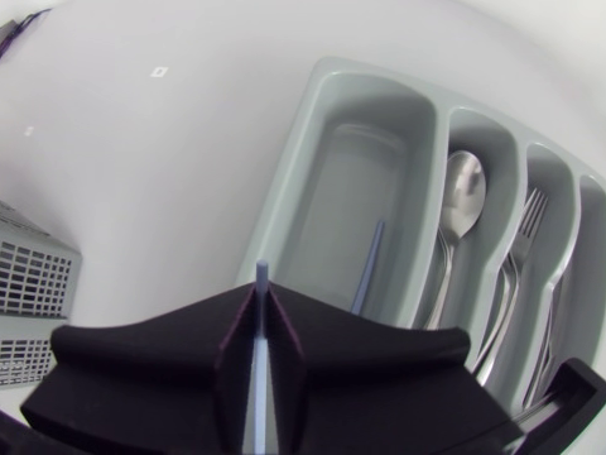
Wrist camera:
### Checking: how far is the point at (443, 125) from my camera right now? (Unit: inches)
about 6.0in

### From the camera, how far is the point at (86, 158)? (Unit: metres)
about 0.227m

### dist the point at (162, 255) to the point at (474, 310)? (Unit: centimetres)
about 22.5cm

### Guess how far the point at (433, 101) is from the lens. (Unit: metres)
about 0.156m

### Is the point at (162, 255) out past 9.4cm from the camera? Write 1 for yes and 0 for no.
1

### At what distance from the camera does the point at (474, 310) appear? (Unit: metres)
about 0.159m

